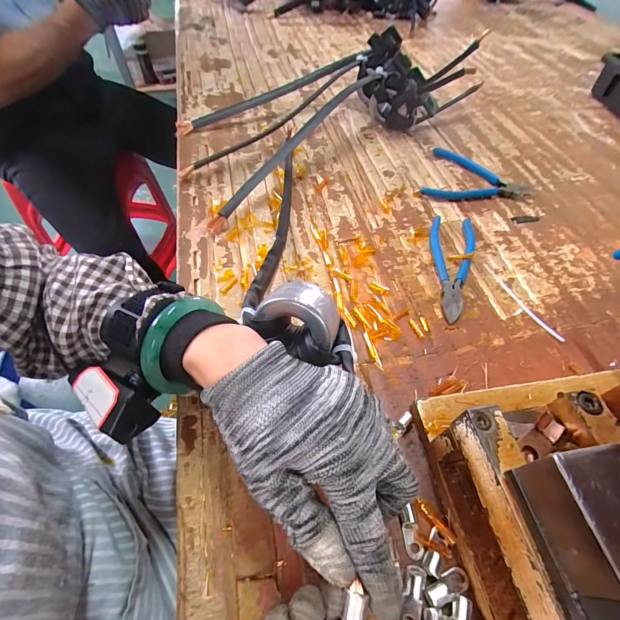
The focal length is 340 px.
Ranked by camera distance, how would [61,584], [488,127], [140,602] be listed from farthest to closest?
[488,127], [140,602], [61,584]

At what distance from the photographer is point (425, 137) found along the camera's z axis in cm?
52.5

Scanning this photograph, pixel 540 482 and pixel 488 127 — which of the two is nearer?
pixel 540 482

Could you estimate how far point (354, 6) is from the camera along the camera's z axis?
754 millimetres

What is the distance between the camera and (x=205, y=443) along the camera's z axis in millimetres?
259

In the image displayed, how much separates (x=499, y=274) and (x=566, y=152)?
30.9cm

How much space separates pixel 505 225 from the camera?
41.8 cm

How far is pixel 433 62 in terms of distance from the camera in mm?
683

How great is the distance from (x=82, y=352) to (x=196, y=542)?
0.154 metres

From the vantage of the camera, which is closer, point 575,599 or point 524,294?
point 575,599

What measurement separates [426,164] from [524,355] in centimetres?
31.1

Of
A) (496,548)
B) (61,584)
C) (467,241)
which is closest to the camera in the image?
(61,584)

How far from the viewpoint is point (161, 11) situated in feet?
3.893

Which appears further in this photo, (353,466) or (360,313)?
(360,313)

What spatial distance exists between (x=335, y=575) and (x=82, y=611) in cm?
21.3

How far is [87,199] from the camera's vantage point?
85.3 centimetres

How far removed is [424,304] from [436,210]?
0.156 meters

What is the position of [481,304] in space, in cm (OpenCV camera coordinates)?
(17.8, -0.5, 34.8)

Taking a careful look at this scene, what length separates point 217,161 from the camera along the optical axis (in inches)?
18.05

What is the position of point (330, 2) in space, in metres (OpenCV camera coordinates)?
(0.046, -0.675, 0.736)

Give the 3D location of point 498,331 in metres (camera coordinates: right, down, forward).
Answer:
(0.184, 0.021, 0.328)

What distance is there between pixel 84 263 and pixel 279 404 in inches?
7.20

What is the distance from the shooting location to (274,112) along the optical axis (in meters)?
0.551
